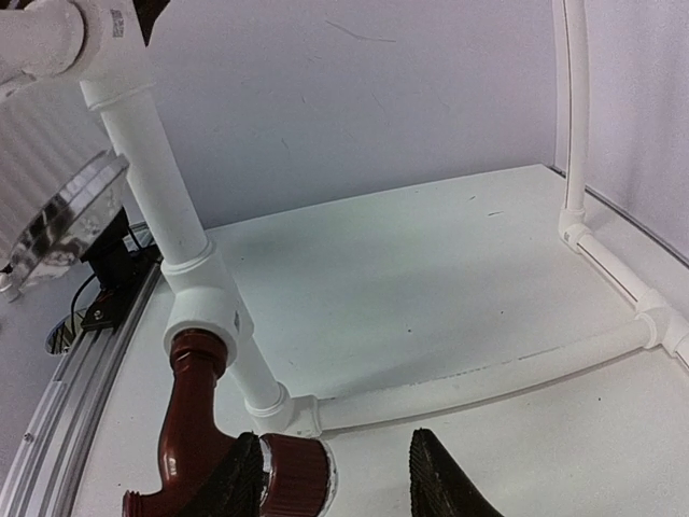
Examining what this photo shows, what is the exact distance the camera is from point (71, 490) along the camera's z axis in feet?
0.772

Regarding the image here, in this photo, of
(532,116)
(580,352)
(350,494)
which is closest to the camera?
(350,494)

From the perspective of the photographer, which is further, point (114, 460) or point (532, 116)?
point (532, 116)

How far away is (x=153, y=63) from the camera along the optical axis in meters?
0.511

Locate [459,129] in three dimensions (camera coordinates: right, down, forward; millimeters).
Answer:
(220, -232, 615)

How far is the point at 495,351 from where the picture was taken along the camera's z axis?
1.024ft

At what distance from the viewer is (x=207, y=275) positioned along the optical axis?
0.593 ft

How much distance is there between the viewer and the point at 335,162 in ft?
2.071

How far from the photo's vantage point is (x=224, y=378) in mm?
344

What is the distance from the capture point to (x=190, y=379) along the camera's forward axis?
145 mm

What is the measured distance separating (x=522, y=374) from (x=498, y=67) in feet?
1.790

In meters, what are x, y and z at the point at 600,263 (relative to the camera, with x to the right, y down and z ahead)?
(0.309, 0.005, 0.361)

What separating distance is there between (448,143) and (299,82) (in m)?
0.282

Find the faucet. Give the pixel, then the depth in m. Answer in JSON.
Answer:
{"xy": [185, 431], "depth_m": 0.124}

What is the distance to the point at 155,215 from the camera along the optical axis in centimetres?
16.0

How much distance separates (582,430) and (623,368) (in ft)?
0.267

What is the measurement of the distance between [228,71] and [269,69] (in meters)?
0.068

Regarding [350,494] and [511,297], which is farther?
[511,297]
